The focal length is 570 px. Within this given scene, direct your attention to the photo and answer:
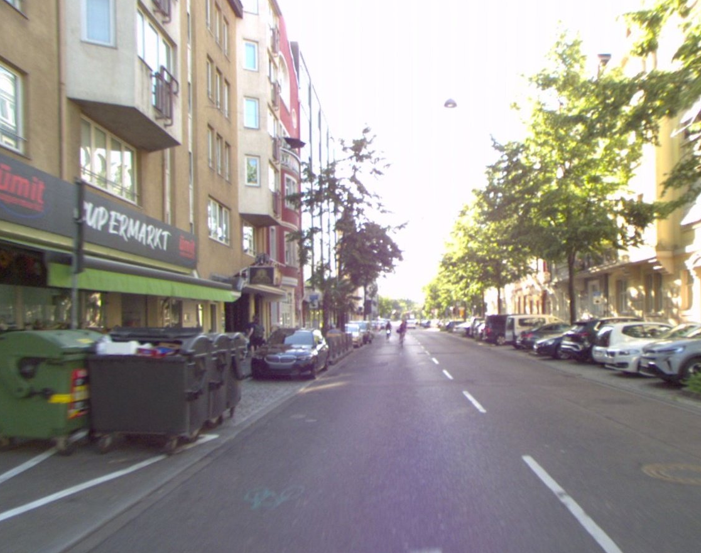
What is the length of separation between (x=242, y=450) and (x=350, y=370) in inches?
499

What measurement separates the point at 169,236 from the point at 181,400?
9.65m

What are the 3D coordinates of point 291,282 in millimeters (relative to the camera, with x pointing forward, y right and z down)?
(37018, -3491, 457)

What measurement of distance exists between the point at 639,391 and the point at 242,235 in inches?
758

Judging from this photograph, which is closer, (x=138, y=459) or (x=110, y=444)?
(x=110, y=444)

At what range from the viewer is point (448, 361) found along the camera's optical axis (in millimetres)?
23367

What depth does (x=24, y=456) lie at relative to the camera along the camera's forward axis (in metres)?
7.49

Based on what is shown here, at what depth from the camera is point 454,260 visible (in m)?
41.9

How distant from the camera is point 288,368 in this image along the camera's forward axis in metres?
15.8

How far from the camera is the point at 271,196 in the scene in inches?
1103

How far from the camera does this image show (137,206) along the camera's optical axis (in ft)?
56.3

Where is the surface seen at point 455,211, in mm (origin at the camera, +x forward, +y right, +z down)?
(43651, 8308, -4874)

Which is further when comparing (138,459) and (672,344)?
(672,344)

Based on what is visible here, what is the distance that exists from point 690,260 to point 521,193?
793 centimetres

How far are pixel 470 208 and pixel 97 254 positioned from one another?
33560 mm

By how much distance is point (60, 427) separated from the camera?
678cm

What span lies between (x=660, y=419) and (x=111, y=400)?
8.58m

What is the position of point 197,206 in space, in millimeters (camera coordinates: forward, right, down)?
(21800, -5419, -2486)

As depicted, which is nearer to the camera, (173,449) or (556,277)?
(173,449)

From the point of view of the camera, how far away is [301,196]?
108ft

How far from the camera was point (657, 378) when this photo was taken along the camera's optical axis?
40.9 feet

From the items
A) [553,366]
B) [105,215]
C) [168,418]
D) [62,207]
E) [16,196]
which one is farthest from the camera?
[553,366]

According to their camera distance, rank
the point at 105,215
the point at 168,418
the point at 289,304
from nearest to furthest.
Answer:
the point at 168,418, the point at 105,215, the point at 289,304
